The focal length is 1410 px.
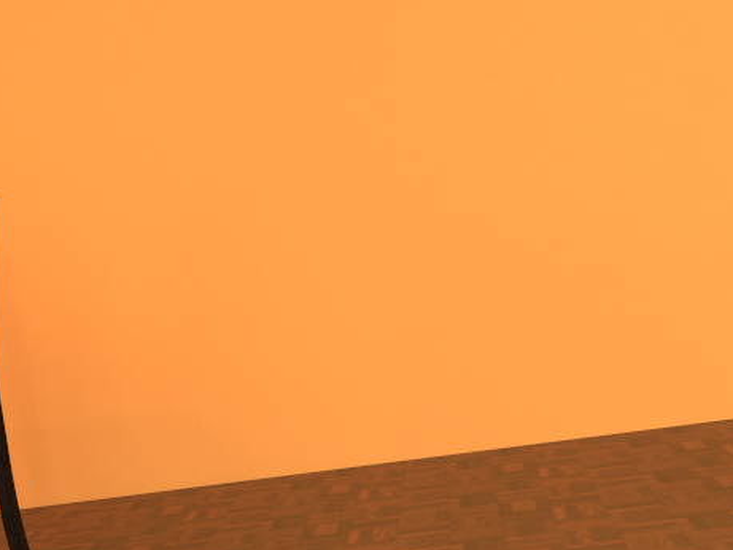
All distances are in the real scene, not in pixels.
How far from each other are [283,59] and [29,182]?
2.50ft

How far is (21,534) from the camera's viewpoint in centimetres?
259

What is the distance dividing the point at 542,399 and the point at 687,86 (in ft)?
2.87

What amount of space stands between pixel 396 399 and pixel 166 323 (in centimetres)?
64

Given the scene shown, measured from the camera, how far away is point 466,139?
3.68 m

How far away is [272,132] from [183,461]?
91cm

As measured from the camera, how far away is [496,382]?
12.2 feet

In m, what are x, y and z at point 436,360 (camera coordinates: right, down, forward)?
(0.18, 0.22, 3.72)

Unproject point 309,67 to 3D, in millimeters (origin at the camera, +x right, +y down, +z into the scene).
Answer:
(-150, -544, 3689)

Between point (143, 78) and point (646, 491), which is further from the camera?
point (143, 78)

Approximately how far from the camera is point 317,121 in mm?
3697

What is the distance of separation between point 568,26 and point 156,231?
1.19m

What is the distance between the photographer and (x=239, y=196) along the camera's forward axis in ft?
12.2

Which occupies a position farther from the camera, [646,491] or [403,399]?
[403,399]

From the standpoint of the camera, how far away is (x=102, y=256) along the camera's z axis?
3744 millimetres

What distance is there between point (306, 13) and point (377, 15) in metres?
0.19

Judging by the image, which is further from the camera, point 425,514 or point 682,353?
point 682,353

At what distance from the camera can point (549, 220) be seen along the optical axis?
3.68 m

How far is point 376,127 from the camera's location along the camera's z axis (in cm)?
369

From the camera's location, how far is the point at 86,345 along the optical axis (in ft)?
12.3

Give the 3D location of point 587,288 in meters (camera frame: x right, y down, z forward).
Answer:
(0.56, 0.03, 3.69)
